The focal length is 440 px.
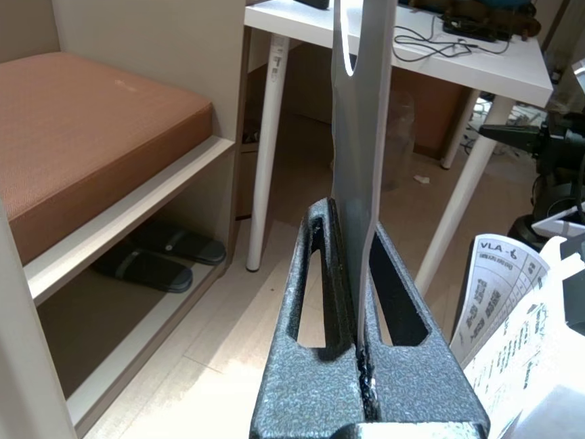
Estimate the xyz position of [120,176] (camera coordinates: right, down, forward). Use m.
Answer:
(-0.300, -0.074, 0.775)

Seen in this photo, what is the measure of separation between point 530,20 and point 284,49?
0.60 m

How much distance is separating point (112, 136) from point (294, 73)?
1385 mm

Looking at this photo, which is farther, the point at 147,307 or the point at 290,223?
the point at 290,223

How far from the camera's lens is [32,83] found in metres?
0.92

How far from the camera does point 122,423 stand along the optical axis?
0.90 meters

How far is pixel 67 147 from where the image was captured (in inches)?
29.26

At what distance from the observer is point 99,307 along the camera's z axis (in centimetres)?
104.5

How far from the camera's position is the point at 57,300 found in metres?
1.03

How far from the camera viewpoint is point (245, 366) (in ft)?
3.47

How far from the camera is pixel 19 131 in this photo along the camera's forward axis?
759mm

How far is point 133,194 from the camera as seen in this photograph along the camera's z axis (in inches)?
32.06

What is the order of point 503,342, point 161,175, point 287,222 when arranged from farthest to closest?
point 287,222, point 161,175, point 503,342

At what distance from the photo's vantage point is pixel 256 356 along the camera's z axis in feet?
3.57

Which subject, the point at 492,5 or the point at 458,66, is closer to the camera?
the point at 458,66

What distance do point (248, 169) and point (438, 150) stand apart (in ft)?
3.55

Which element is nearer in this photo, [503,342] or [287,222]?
[503,342]

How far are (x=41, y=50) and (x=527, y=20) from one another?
1.15 m

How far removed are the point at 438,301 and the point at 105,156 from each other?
3.345 ft

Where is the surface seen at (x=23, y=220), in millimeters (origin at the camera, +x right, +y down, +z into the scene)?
(-371, 2, 610)

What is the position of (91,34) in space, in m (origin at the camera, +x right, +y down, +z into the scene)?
(-0.469, -0.432, 1.043)

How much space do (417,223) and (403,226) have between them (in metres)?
0.07

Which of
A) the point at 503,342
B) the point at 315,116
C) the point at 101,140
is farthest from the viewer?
the point at 315,116
